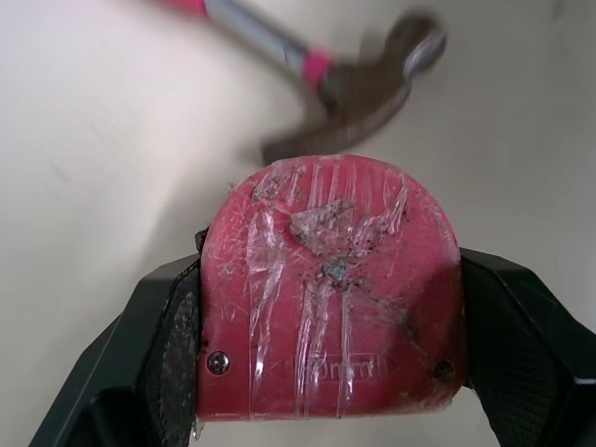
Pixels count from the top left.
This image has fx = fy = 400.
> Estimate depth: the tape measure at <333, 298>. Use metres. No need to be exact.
Roughly 0.08 metres from the viewpoint.
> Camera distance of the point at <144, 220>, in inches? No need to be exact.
Roughly 4 inches from the viewpoint.
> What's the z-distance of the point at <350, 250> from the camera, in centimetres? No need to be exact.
Estimated at 8 centimetres.
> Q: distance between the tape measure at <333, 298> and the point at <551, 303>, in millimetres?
About 38 millimetres apart.
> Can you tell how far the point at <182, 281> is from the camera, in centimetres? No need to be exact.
8 centimetres, roughly.
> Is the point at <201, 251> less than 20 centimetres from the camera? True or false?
True.
